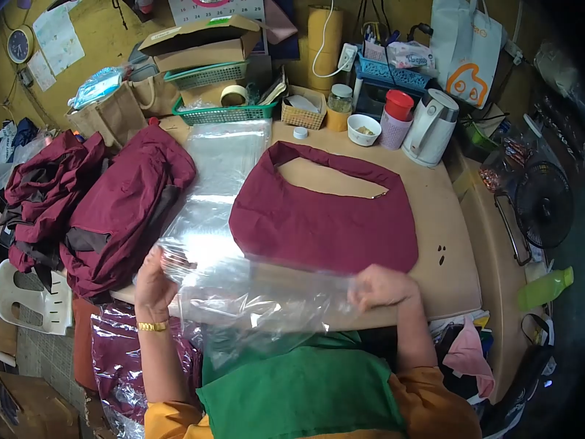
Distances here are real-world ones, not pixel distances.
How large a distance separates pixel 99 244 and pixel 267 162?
1.398 ft

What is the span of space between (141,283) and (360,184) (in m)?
0.51

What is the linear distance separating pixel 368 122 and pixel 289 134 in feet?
0.81

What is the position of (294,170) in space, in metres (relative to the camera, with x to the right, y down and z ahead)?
(0.007, -0.126, 0.566)

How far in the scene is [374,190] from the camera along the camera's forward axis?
52.1cm

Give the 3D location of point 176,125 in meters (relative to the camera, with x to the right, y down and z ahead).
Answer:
(-0.397, -0.336, 0.663)

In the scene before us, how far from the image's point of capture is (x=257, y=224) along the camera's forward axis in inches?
17.24

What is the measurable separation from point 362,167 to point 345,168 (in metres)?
0.04

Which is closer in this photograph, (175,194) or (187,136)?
(175,194)

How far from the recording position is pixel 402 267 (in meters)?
0.41

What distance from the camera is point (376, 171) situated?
19.90 inches

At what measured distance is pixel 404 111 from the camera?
1.654 ft

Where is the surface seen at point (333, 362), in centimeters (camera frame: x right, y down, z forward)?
(5.6, 17.6, 23.5)

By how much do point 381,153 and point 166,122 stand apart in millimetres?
740

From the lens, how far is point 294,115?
604 millimetres

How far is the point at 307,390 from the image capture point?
178 mm

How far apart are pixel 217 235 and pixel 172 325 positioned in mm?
326

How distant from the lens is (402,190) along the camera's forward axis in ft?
1.59

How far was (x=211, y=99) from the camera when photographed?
29.95 inches
